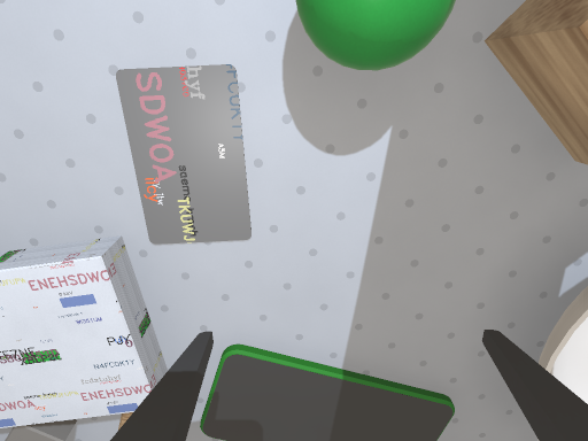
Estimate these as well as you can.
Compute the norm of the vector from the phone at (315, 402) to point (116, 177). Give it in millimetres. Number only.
174

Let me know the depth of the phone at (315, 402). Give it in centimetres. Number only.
23.3

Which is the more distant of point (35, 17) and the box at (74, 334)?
box at (74, 334)

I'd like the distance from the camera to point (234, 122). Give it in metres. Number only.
0.177

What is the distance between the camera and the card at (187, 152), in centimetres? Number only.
18.1

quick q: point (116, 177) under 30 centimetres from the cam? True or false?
true

